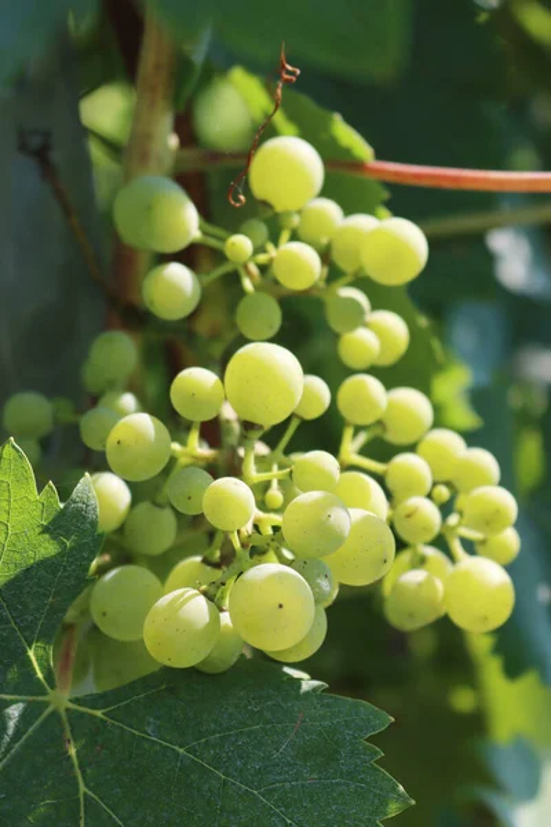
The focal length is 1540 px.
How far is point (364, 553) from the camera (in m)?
0.255
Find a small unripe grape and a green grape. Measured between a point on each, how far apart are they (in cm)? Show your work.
Small unripe grape: at (394, 251), depth ≈ 28.6 cm
Green grape: at (272, 607), depth ≈ 23.6 cm
Offset across the image ≈ 6.4 cm
Depth offset = 28.6 - 23.6 = 5.0 cm
Distance = √(offset across the image² + depth offset²) = √(6.4² + 5.0²) = 8.1 cm
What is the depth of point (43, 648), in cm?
26.1
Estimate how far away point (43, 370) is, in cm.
36.1
